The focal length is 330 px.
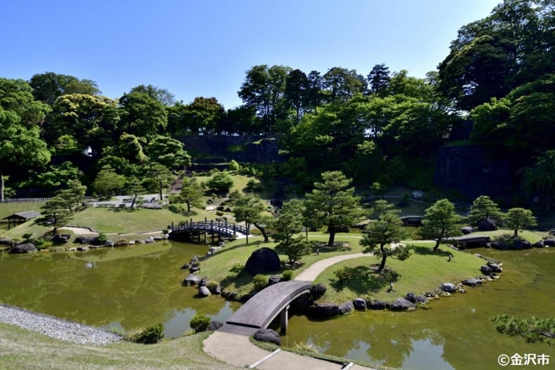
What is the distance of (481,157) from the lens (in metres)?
43.2

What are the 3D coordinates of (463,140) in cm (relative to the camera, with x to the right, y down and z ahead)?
(2593, -613, 4659)

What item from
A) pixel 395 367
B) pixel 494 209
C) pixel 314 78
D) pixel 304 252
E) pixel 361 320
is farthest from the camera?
pixel 314 78

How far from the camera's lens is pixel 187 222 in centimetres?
3475

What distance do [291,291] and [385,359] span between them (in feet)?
15.7

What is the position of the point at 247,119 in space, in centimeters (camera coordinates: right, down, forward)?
(-611, -1340, 6850)

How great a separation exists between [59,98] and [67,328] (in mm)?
55082

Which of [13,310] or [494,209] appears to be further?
[494,209]

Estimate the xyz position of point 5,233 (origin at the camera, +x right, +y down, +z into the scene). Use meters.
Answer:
(-27.29, 4.87, 33.50)

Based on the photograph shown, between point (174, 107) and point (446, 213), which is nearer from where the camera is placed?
point (446, 213)

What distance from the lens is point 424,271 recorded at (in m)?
19.6

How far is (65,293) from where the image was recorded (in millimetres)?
19672

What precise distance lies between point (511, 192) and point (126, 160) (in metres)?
53.3

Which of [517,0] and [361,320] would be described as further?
[517,0]

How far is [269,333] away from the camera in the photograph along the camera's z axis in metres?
11.5

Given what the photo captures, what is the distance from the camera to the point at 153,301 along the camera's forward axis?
18.2 m

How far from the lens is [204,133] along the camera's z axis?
70625 millimetres

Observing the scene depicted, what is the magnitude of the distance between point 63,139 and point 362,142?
159 feet

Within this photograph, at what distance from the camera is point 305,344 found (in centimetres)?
1231

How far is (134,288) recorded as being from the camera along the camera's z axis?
2064 cm

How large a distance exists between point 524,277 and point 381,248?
9514mm

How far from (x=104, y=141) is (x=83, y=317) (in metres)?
45.1

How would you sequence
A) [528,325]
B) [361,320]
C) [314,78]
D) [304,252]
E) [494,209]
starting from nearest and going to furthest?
[528,325], [361,320], [304,252], [494,209], [314,78]
